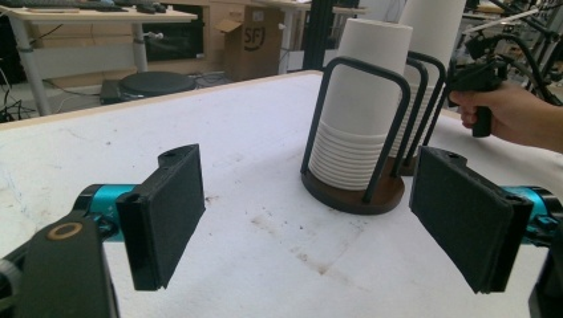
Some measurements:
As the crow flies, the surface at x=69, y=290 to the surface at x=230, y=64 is 3.0 meters.
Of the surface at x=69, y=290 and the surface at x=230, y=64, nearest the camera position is the surface at x=69, y=290.
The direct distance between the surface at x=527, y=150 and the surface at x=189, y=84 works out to 1.1 meters.
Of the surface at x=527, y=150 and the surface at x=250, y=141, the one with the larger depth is the surface at x=527, y=150.
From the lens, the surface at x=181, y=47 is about 2.7 meters away.
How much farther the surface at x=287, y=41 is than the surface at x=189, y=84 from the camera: 1.2 meters.
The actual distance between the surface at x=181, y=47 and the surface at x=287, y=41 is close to 1.0 meters.
